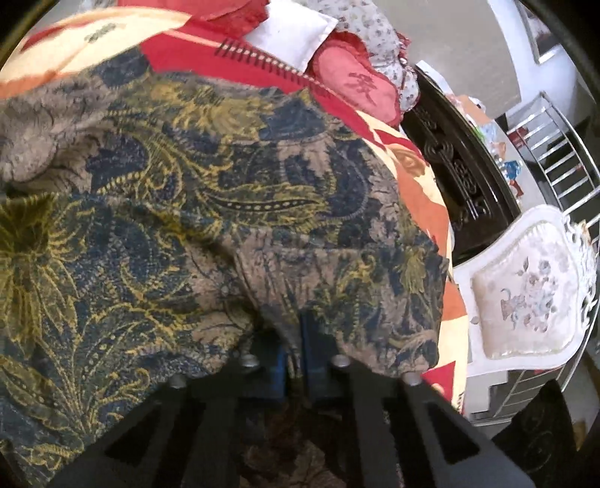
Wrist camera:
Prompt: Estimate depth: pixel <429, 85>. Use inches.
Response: I'd say 30.5 in.

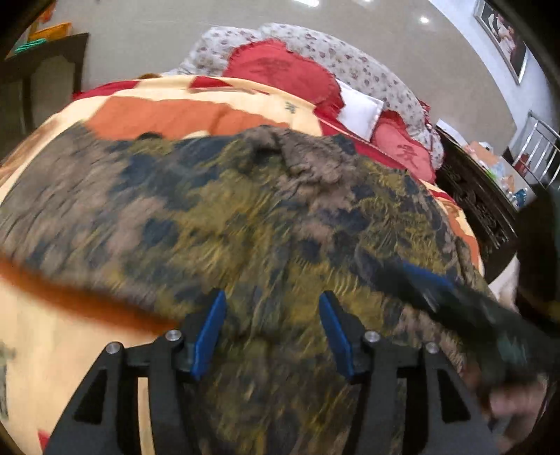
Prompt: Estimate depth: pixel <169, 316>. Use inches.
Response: I'd say 4.0 in.

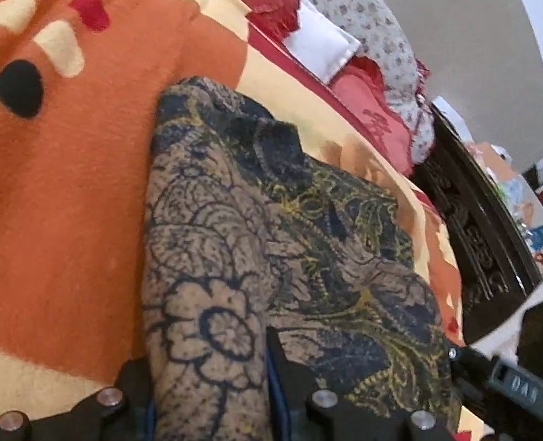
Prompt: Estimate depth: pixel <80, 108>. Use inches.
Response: I'd say 4.8 in.

